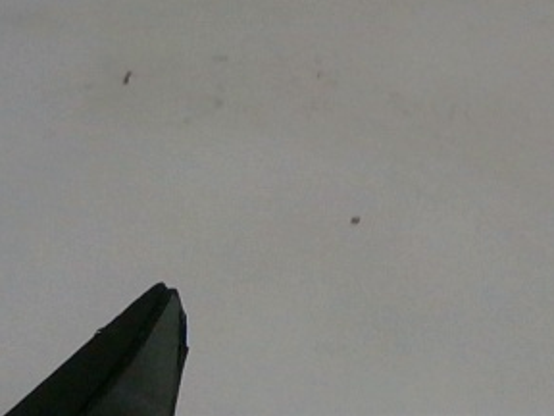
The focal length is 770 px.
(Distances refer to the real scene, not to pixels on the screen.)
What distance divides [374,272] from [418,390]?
0.232 feet

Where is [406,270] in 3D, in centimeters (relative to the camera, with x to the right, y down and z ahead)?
(6.4, 3.0, 37.5)

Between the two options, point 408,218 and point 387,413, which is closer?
point 387,413

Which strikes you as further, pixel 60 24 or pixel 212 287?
pixel 60 24

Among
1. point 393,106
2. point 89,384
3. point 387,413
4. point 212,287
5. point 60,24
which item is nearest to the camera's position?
point 89,384

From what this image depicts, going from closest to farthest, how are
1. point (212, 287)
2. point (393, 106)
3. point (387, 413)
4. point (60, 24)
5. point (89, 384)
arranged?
point (89, 384) → point (387, 413) → point (212, 287) → point (393, 106) → point (60, 24)

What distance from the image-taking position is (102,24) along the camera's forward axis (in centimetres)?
60.9

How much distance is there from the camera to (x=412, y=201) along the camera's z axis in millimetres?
412

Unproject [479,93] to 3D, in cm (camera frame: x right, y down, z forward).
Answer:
(13.0, -7.3, 47.8)

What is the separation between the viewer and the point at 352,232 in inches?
15.86

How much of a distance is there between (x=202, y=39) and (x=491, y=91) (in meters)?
0.220

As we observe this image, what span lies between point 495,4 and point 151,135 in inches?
11.45

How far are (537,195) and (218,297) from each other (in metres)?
0.174

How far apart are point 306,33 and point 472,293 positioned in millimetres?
278

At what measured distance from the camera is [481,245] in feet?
1.277

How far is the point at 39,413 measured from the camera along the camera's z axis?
8.2cm

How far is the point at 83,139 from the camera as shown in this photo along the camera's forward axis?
484 mm

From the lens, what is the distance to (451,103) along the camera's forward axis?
47.2 centimetres

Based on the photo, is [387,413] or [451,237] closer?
[387,413]

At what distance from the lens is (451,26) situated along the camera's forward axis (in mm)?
560

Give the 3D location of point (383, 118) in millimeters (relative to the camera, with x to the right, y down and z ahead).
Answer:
(66, -55, 467)

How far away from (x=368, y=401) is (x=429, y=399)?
1.00 inches

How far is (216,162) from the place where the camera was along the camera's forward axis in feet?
1.487
